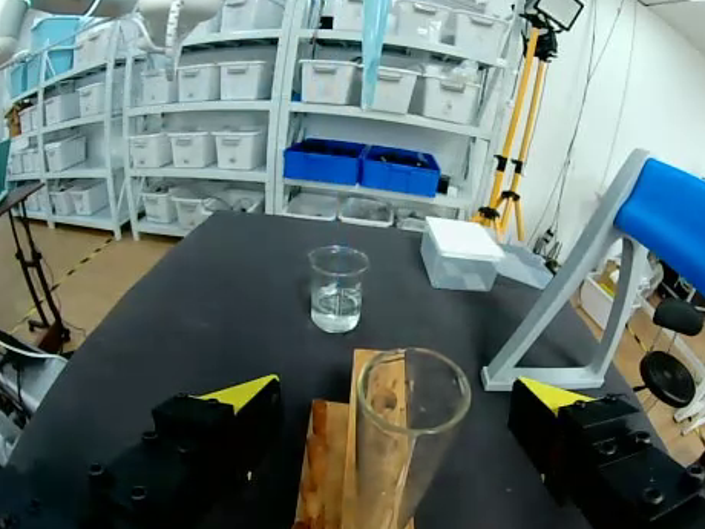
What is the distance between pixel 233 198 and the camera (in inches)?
78.99

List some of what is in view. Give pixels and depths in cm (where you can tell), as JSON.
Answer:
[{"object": "wooden rack", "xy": [354, 525]}, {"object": "white tip box", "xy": [462, 252], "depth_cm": 44.3}, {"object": "clear test tube", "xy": [400, 463]}, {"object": "beaker", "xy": [339, 289]}]

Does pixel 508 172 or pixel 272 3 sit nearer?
pixel 272 3

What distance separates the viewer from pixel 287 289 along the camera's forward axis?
43.8 centimetres

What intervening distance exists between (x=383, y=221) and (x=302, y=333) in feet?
5.640

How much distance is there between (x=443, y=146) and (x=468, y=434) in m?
2.145

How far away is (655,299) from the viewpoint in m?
1.943

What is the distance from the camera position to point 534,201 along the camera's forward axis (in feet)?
7.163

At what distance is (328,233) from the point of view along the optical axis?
602mm

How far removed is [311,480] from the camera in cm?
17.4

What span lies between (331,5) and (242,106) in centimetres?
92.0

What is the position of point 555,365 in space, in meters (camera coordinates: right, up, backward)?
(0.249, -0.128, -0.331)

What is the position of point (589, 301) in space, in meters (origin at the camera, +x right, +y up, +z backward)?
(1.584, -0.250, -1.748)

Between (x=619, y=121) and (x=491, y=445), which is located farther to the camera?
(x=619, y=121)

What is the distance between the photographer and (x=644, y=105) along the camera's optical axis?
162.7 cm

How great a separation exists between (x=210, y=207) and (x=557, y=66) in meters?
2.561

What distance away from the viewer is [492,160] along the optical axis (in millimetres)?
1567

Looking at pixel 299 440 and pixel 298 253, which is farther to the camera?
pixel 298 253
